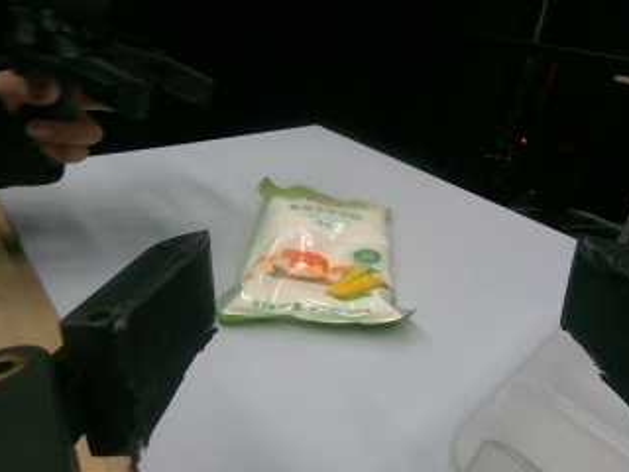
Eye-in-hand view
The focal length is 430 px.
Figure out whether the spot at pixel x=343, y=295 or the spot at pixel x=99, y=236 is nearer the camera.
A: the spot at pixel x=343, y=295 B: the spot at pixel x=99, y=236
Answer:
A: the spot at pixel x=343, y=295
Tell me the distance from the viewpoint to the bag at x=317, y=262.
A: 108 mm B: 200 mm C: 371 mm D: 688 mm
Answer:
C: 371 mm
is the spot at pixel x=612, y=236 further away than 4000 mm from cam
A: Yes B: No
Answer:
B: No
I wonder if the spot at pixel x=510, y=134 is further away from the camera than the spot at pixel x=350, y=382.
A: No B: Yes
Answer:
B: Yes
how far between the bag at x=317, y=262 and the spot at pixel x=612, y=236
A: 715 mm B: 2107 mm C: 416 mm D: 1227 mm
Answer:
B: 2107 mm
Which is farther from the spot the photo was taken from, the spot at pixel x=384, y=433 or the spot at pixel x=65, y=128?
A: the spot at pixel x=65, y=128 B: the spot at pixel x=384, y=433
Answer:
A: the spot at pixel x=65, y=128
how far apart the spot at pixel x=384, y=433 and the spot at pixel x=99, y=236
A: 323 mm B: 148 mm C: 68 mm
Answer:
A: 323 mm
